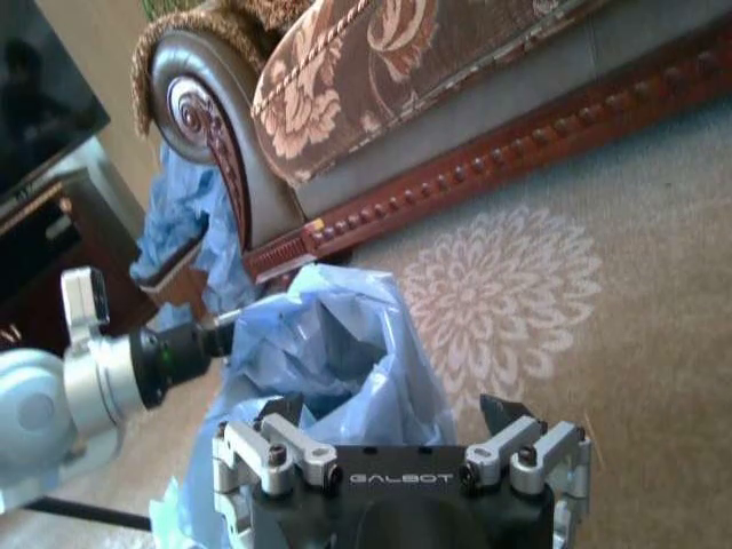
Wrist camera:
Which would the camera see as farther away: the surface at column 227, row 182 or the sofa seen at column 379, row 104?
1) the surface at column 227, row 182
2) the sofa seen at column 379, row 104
1
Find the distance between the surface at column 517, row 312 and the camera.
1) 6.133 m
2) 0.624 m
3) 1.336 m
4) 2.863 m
2
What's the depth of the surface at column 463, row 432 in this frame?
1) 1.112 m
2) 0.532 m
2
